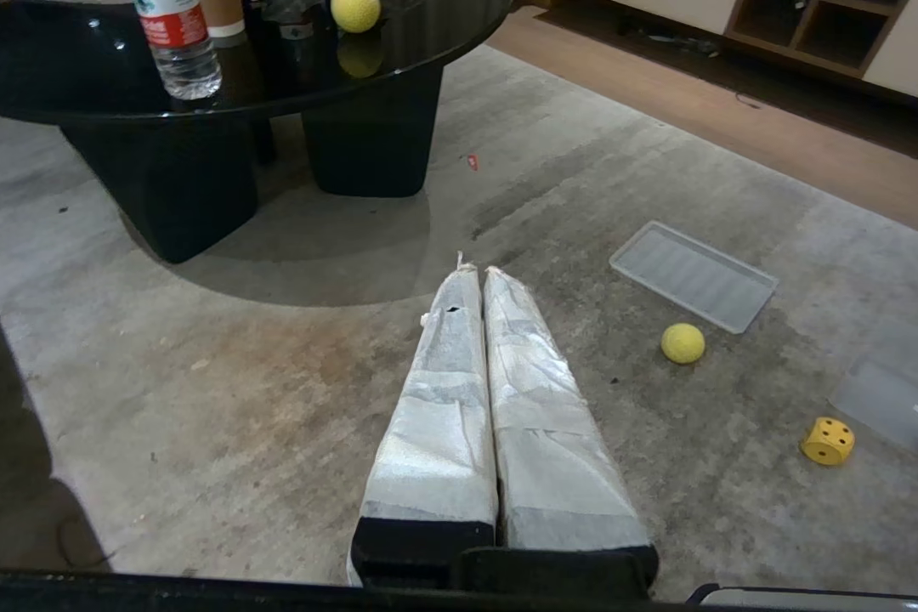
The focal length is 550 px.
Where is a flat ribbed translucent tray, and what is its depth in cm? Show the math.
Pixel: (691, 275)
Edges: (627, 242), (760, 309)
Size in pixels = √((760 − 627)² + (309 − 242)²) = 149 px
Actual size ≈ 27.2 cm
Depth = focal length × actual size ÷ size in pixels = 550 × 27.2 ÷ 149 = 100.4 cm
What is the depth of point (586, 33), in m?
1.838
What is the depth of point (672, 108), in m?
1.514
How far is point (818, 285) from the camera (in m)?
1.047
